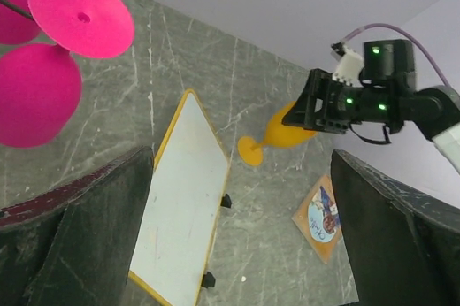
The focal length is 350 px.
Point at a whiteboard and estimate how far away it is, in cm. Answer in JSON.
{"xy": [177, 231], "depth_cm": 49.1}
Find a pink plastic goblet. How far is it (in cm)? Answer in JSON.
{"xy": [27, 95], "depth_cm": 28.8}
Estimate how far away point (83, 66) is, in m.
0.622
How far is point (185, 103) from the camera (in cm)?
55.1
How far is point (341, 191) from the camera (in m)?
0.132
